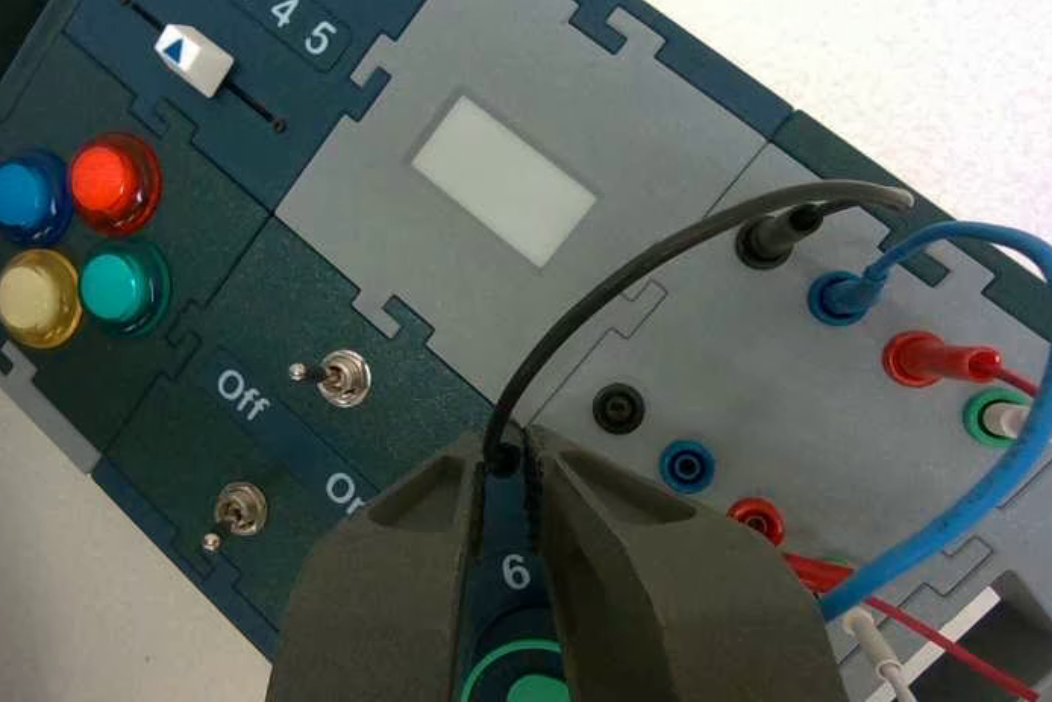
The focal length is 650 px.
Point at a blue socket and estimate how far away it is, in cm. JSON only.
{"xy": [687, 466], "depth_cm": 17.0}
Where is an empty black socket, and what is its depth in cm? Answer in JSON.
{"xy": [619, 407], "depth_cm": 17.3}
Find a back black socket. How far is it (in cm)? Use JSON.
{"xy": [770, 243], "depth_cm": 15.5}
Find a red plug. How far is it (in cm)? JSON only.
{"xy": [937, 358], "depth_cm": 14.3}
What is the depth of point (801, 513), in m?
0.164
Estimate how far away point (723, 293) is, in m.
0.167
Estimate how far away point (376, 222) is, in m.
0.188
